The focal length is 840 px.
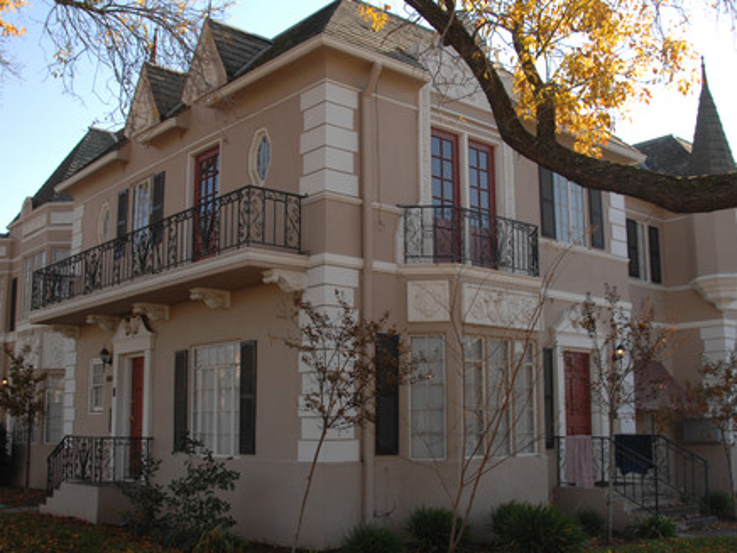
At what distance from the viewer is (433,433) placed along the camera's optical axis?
12.6m

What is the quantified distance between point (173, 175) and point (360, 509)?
24.8 ft

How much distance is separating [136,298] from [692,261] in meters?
13.0

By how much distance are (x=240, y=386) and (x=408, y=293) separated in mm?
2990

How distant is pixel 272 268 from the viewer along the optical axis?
12.0m

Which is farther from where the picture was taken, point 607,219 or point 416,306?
point 607,219

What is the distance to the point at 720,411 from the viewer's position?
15.5m

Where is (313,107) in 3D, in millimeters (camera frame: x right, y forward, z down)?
(-826, 12612, -2542)

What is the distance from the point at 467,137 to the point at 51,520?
31.7 feet

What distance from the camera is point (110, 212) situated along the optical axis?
18111 mm

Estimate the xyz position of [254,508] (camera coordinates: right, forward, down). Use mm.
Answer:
(-1702, 12495, 3454)

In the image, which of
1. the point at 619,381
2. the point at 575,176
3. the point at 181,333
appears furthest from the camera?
the point at 181,333

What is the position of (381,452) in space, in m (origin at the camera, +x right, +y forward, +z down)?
(0.18, 12.17, 2.55)

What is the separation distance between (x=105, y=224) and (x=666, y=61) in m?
12.4

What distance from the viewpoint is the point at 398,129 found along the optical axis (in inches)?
521

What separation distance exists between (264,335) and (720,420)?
8.54 m

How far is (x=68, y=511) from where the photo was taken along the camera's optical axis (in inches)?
586

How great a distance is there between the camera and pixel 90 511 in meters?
14.2

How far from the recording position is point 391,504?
12.1 metres

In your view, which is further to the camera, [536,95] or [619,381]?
[619,381]

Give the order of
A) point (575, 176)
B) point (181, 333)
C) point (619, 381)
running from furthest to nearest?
1. point (181, 333)
2. point (619, 381)
3. point (575, 176)

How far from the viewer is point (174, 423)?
47.8 feet

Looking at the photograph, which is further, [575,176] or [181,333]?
[181,333]
